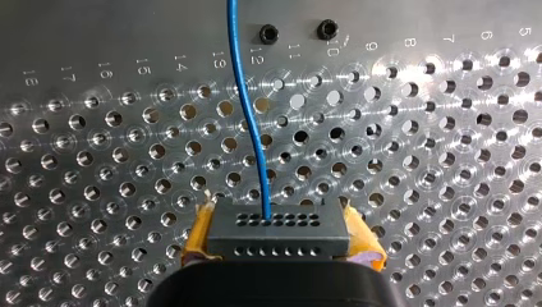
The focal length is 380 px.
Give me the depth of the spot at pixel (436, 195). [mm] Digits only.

221

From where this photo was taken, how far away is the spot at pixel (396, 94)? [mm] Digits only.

208

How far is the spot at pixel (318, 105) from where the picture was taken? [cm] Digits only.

20.8

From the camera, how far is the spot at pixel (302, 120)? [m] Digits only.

0.210

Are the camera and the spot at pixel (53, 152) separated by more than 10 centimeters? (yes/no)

yes

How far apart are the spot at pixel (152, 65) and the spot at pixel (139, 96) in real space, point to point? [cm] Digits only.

1.8

